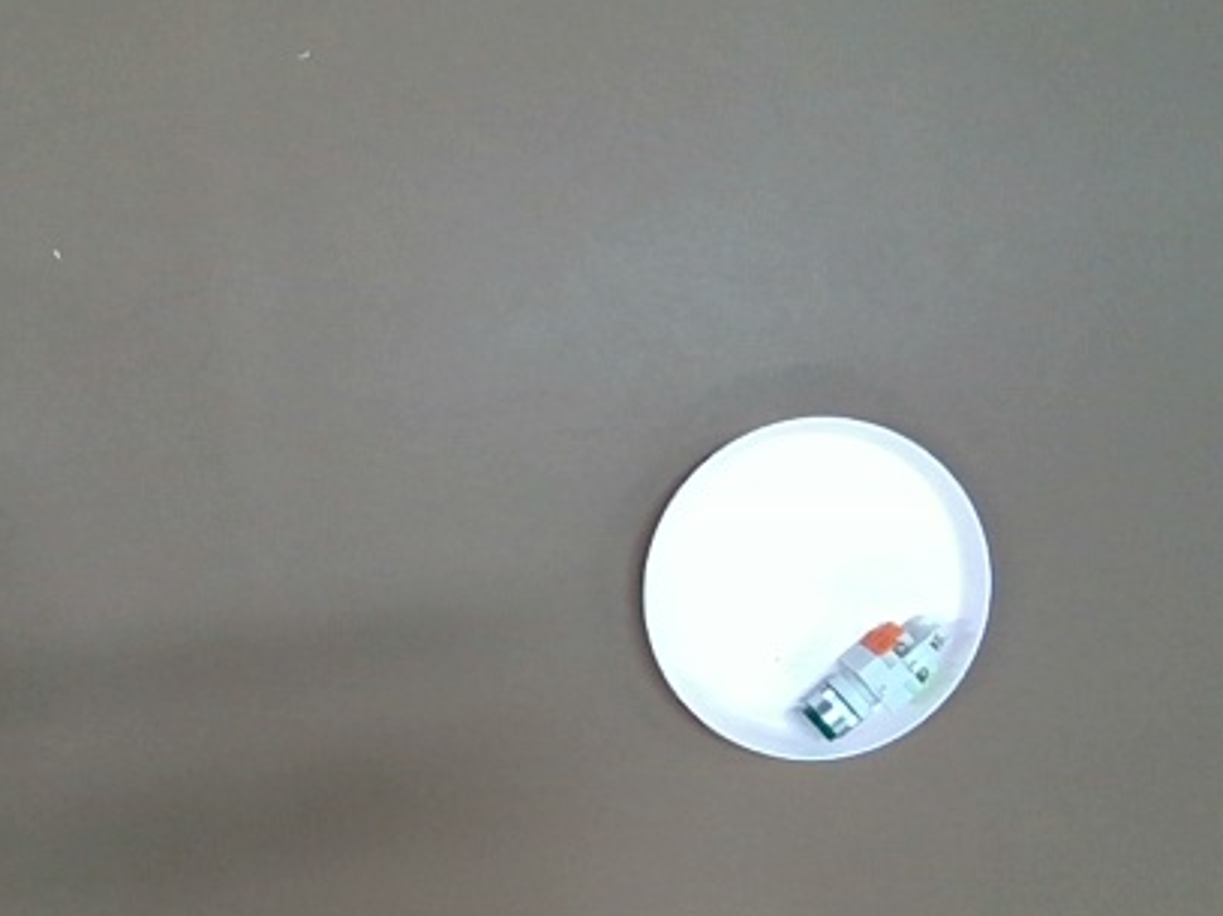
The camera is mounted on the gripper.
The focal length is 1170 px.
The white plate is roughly 186 mm across.
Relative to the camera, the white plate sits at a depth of 626 mm.
